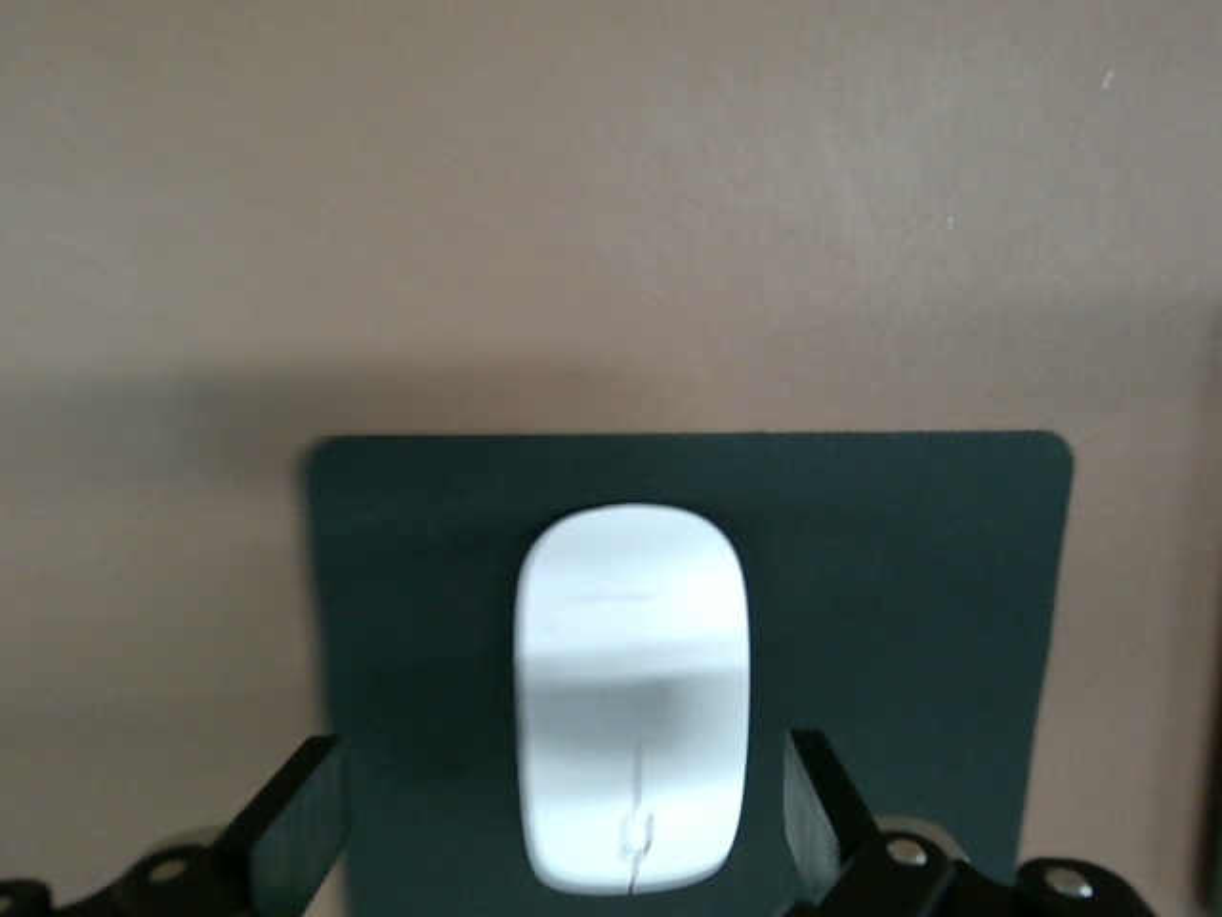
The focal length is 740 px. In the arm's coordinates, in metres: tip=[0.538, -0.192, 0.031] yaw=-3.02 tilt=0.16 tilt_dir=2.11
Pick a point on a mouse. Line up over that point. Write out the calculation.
Mouse: pixel (631, 669)
Where the gripper would land: (570, 695)
Gap right in the picture ≈ 0.015 m
Gap up in the picture ≈ 0.006 m
Picture right, in the arm's axes = (cos(yaw), sin(yaw)) = (cos(-3.02), sin(-3.02)) = (-0.993, -0.121)
Picture up, in the arm's axes = (-sin(yaw), cos(yaw)) = (0.121, -0.993)
Move = gap right * picture right + gap up * picture up = 0.015 * (-0.993, -0.121) + 0.006 * (0.121, -0.993) = (-0.014, -0.008) m
Target = tip + move = (0.538, -0.192) + (-0.014, -0.008) = (0.524, -0.200) m
Length of the move = sqrt((-0.014)^2 + (-0.008)^2) = 0.016 m
Already lined up (within 0.02 m)? 0.016 < 0.02, so yes
